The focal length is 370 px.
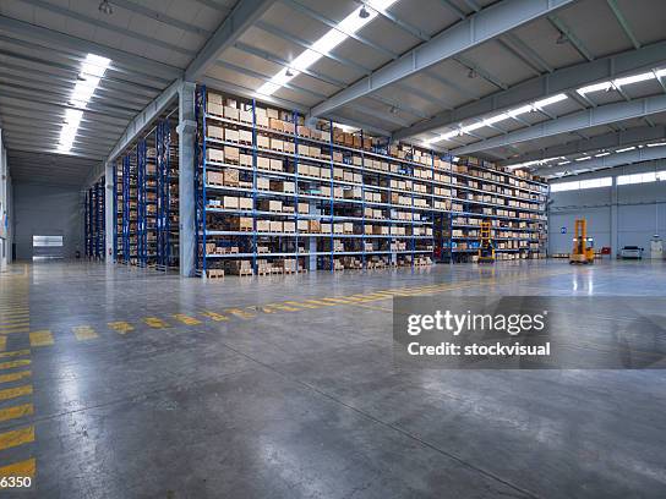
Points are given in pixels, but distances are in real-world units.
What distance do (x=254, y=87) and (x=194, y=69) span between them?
272cm

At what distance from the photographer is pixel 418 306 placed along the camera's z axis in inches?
280

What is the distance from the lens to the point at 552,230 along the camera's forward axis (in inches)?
1467

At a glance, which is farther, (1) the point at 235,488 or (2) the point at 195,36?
(2) the point at 195,36

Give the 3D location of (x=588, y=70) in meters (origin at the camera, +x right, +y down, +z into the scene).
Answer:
(9.08, -6.39, 13.37)

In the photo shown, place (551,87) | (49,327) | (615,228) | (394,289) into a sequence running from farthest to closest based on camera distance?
1. (615,228)
2. (551,87)
3. (394,289)
4. (49,327)

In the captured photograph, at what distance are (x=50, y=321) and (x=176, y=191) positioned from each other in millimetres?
12189

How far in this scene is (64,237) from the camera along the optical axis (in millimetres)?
35537

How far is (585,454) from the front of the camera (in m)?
2.07

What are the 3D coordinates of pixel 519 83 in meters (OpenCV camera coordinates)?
(7.59, -6.76, 15.23)

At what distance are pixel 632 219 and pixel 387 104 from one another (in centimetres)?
2791

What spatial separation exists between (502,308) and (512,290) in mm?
3095

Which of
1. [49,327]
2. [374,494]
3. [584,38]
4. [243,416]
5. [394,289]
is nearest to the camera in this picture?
[374,494]

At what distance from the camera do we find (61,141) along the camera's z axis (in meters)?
21.9

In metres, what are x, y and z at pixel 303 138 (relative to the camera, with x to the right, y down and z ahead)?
(-1.37, -5.05, 16.83)

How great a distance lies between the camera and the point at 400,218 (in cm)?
2193

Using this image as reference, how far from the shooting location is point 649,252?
31.0 m

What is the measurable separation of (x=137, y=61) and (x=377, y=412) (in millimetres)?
14290

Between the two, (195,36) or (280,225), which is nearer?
(195,36)

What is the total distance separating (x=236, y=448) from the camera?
2.10 m

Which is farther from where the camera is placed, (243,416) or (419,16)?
(419,16)

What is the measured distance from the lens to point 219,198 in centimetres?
1412

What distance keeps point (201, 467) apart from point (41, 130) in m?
24.8
